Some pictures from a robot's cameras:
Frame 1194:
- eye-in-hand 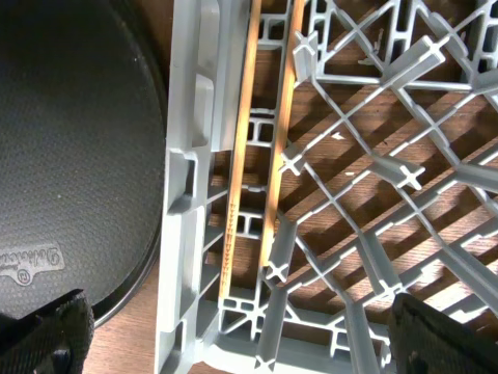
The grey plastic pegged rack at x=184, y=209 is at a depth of 170 mm.
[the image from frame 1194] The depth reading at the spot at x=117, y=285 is 295 mm.
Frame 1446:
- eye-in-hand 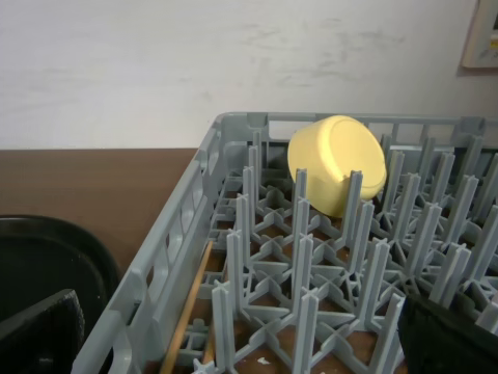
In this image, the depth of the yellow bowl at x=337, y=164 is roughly 352 mm.
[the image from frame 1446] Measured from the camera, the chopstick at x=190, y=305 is 287 mm away.
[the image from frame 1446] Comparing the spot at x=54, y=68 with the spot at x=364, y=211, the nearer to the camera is the spot at x=364, y=211.
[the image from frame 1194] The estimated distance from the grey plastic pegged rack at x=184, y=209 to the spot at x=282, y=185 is 103 mm.
